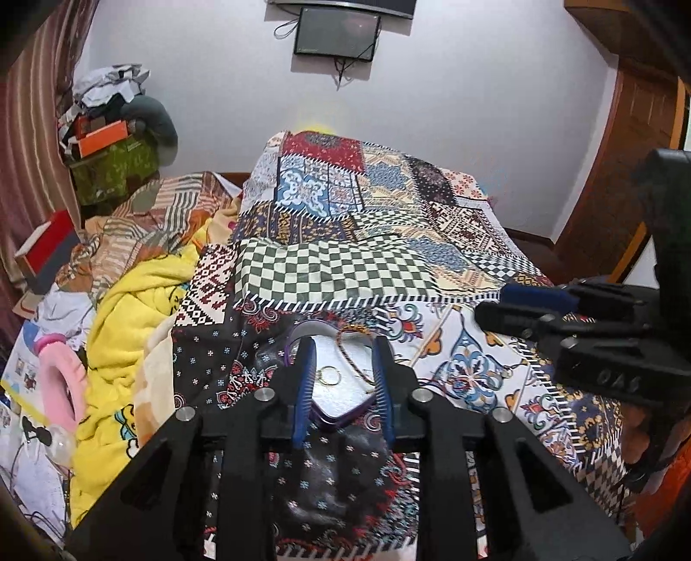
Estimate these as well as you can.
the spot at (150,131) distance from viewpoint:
1002 mm
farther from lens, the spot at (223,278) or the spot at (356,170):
the spot at (356,170)
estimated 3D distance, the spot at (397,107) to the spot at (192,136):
1202 mm
